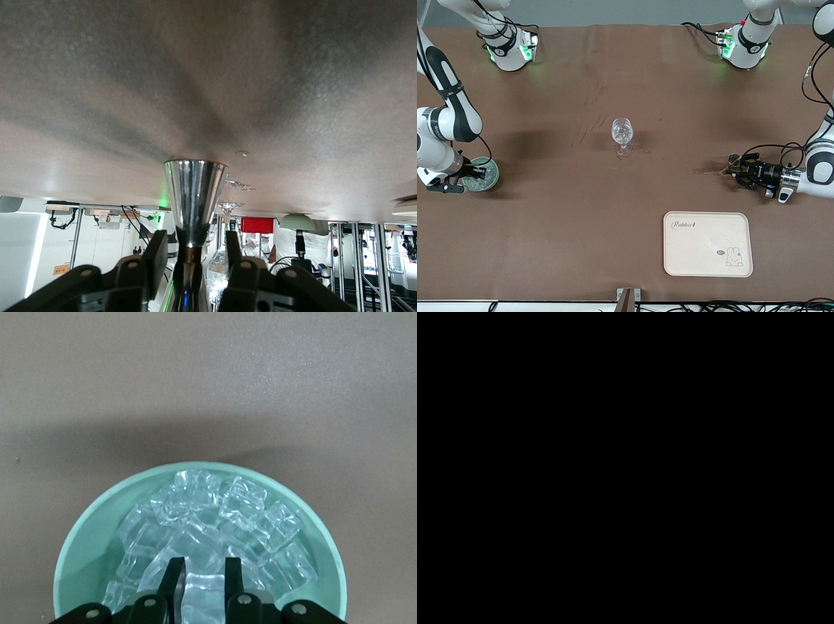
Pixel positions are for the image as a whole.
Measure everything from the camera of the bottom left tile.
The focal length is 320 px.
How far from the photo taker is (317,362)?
177 mm

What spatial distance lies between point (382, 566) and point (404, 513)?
3.7 cm

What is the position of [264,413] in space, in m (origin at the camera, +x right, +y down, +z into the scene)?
(0.033, -0.032, 0.184)

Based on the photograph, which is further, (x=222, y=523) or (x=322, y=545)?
(x=222, y=523)

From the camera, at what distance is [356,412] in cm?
18.1

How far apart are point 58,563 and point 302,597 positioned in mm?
121

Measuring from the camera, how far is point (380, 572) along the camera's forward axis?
0.199 m

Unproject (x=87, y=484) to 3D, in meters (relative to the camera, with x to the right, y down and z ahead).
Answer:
(-0.073, 0.010, 0.198)

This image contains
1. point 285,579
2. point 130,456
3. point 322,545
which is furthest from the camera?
point 130,456

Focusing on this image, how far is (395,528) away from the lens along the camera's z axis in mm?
193

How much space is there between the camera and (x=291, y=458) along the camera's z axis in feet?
0.617

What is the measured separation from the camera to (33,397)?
0.190m

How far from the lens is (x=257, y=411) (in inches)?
7.24

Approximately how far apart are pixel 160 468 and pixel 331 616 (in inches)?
3.45

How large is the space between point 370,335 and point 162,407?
12.5cm

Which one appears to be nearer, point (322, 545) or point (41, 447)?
point (322, 545)

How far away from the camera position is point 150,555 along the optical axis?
0.598ft
